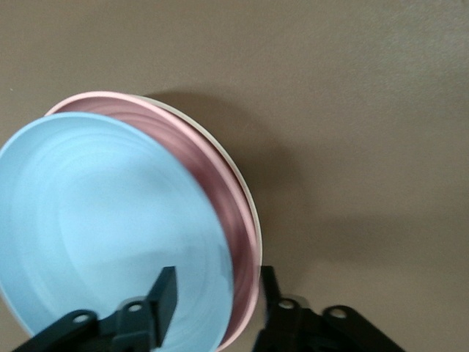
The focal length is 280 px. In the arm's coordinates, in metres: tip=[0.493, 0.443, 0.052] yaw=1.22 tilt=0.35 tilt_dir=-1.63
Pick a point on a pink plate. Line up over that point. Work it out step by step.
Pink plate: at (189, 143)
Spot straight below the gripper: (220, 276)
Offset right in the image ~ -0.015 m
Offset up in the image ~ 0.079 m
Image right, in the arm's axes = (cos(yaw), sin(yaw)) = (cos(1.22), sin(1.22)) = (0.344, 0.939)
Image up, in the arm's axes = (-sin(yaw), cos(yaw)) = (-0.939, 0.344)
Move = offset right * image right + offset up * image up = -0.015 * (0.344, 0.939) + 0.079 * (-0.939, 0.344) = (-0.079, 0.013) m
Goal = tip + move = (0.493, 0.443) + (-0.079, 0.013) = (0.414, 0.456) m
Length of the move = sqrt((-0.079)**2 + 0.013**2) = 0.080 m
Already lined up (within 0.02 m)? 0.080 >= 0.02, so no
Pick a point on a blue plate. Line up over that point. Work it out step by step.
Blue plate: at (101, 209)
Spot straight below the gripper: (220, 276)
Offset right in the image ~ -0.091 m
Offset up in the image ~ 0.031 m
Image right, in the arm's axes = (cos(yaw), sin(yaw)) = (cos(1.22), sin(1.22)) = (0.344, 0.939)
Image up, in the arm's axes = (-sin(yaw), cos(yaw)) = (-0.939, 0.344)
Move = offset right * image right + offset up * image up = -0.091 * (0.344, 0.939) + 0.031 * (-0.939, 0.344) = (-0.060, -0.075) m
Goal = tip + move = (0.493, 0.443) + (-0.060, -0.075) = (0.433, 0.368) m
Length of the move = sqrt((-0.060)**2 + (-0.075)**2) = 0.096 m
Already lined up (within 0.02 m)? 0.096 >= 0.02, so no
